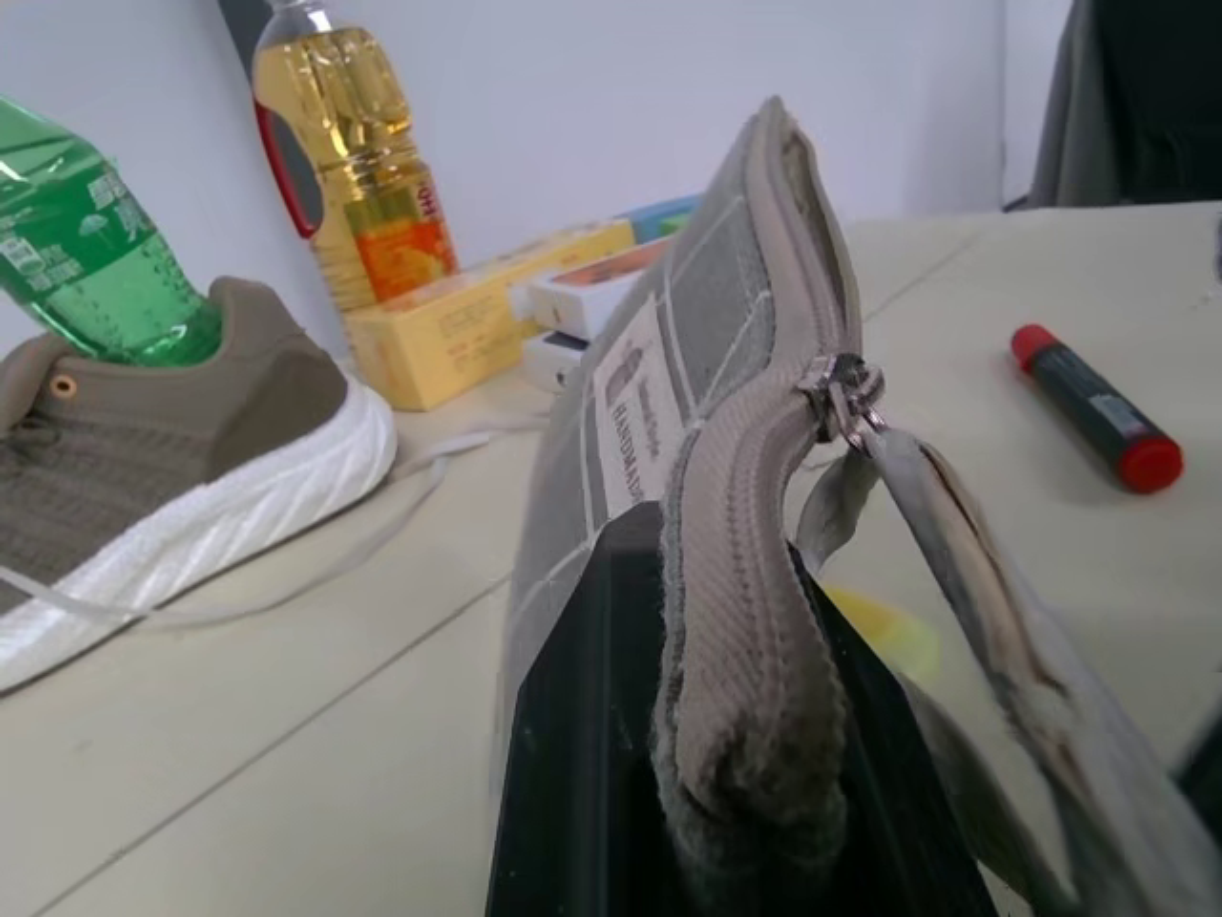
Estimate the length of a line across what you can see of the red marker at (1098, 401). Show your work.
Real size ≈ 1.9 cm
Edges: (1075, 428), (1112, 387)
Size in the image = √((1112 − 1075)² + (428 − 387)²) = 55 px
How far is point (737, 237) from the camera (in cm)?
12.4
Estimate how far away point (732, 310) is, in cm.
11.5
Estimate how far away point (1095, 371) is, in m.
0.287
